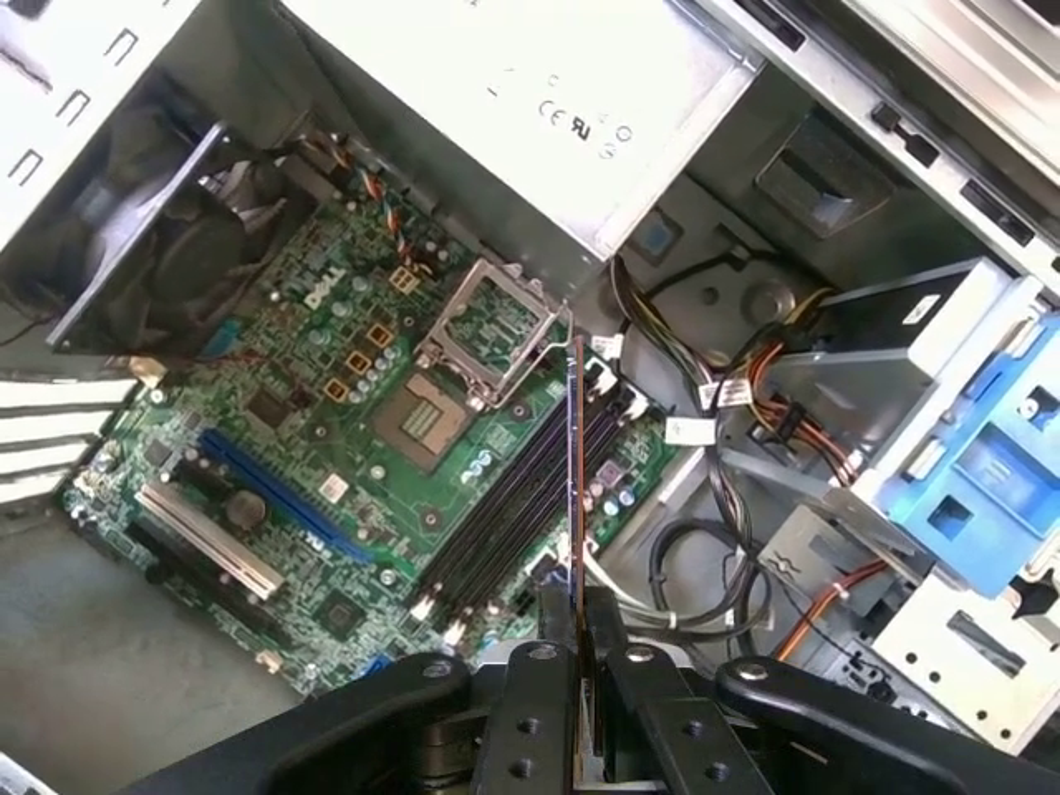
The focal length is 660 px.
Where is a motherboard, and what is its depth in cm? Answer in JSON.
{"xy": [340, 484], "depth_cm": 34.8}
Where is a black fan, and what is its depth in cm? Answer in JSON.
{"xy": [144, 252], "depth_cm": 21.6}
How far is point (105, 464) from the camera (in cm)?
34.7
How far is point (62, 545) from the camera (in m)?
0.33
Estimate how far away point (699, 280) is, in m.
0.36
